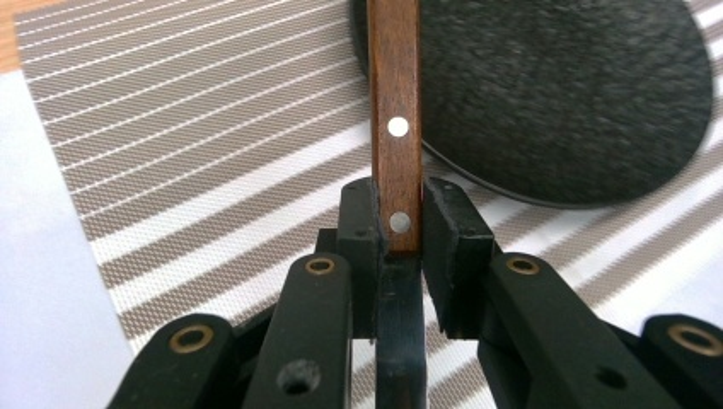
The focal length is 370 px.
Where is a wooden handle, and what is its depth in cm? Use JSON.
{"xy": [389, 91], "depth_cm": 9.9}
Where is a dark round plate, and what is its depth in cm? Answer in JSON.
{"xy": [568, 82], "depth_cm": 20.8}
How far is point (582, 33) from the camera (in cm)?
22.1
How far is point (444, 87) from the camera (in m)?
0.193
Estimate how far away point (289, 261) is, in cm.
16.6
